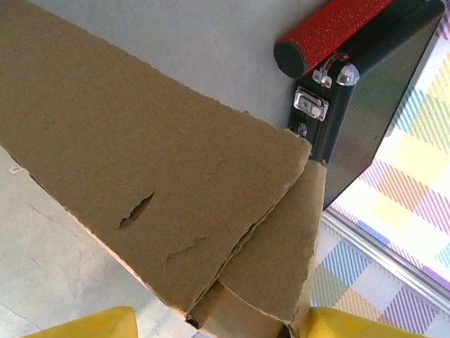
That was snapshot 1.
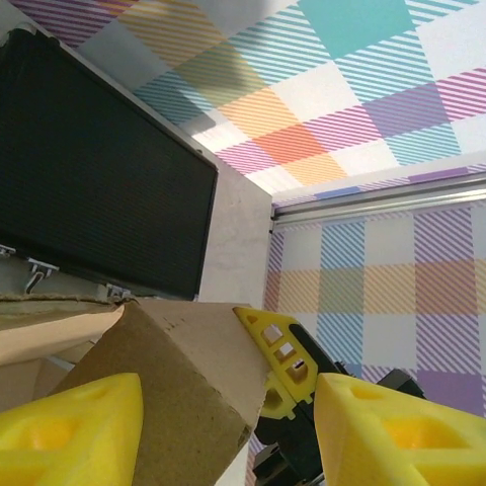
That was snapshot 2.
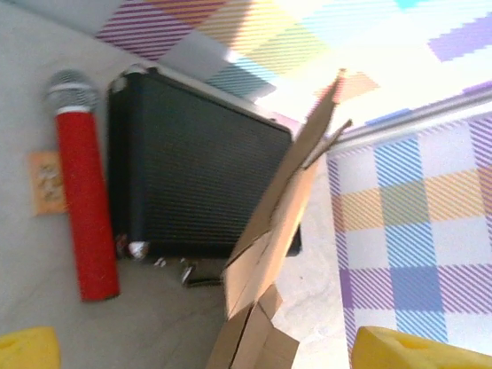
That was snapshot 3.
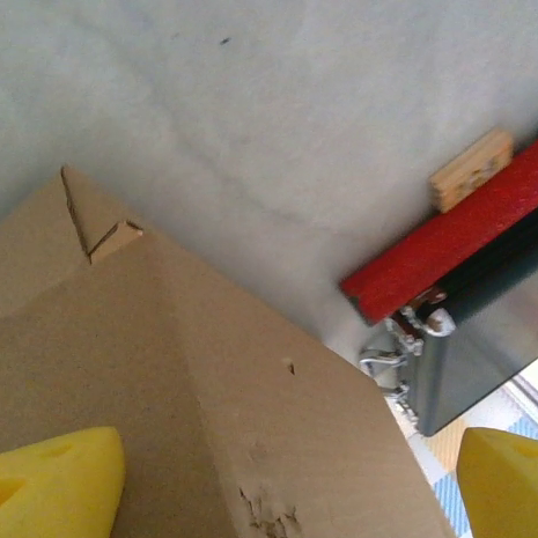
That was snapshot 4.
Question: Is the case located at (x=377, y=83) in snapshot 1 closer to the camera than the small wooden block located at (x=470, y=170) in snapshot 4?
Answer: No.

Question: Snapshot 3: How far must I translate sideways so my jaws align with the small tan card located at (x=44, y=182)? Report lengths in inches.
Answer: Left 6.0 inches.

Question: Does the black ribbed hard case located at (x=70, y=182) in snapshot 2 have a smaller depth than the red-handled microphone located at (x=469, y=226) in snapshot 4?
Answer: No.

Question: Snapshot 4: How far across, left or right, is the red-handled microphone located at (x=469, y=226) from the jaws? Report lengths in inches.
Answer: Right 5.0 inches.

